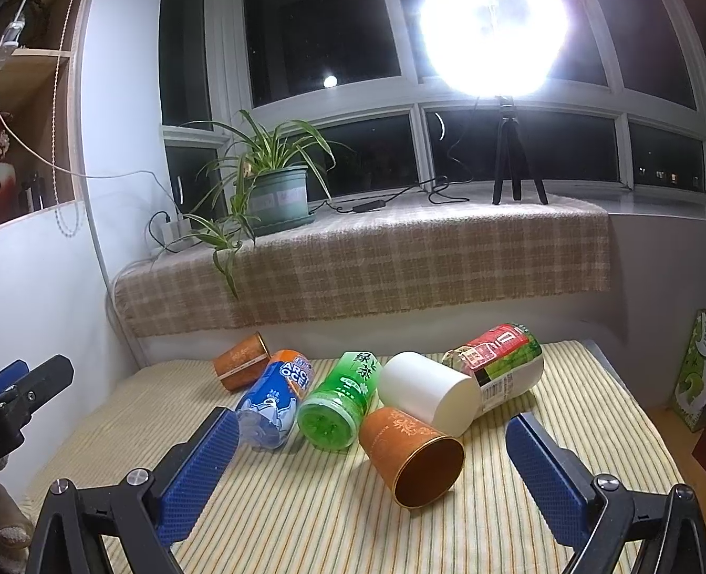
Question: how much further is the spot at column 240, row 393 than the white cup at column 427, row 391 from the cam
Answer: 6.1 inches.

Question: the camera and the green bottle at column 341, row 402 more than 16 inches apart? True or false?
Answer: false

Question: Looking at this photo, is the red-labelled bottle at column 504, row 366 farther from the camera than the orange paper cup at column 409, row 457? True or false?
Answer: true

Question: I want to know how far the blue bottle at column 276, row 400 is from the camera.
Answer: Depth: 13.4 inches.

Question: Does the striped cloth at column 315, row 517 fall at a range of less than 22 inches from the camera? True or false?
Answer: true

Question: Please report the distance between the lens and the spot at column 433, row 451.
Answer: 10.0 inches.

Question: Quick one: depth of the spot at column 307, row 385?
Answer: Roughly 16.0 inches.

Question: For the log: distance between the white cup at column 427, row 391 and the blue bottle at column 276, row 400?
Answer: About 6.6 inches apart.

